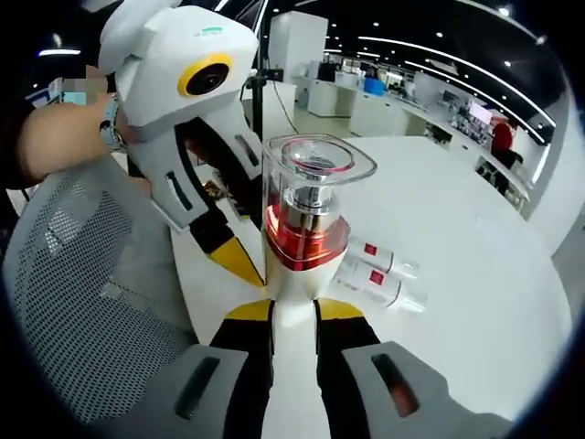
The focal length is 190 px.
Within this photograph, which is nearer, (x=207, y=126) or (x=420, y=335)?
(x=207, y=126)

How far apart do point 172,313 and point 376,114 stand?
2.939 metres

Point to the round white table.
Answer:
[475, 238]

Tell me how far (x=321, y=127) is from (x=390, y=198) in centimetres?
283.1

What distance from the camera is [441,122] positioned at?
2001mm

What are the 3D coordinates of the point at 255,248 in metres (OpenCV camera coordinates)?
(-0.048, 0.040, 0.234)

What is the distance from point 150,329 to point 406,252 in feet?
1.083

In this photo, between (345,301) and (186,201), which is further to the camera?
(345,301)

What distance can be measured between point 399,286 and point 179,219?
0.678 feet

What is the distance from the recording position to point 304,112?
11.153 ft

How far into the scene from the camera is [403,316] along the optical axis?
0.571 feet

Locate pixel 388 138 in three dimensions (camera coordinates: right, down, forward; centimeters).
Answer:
(35.9, -29.7, 63.5)

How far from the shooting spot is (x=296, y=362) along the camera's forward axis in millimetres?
140

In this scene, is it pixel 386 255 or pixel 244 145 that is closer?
pixel 244 145

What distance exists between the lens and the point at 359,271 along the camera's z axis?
18.7 centimetres

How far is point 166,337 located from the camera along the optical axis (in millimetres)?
129

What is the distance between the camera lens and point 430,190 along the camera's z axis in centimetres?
38.9

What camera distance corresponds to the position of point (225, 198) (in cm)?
29.7

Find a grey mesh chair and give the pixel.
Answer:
(82, 274)
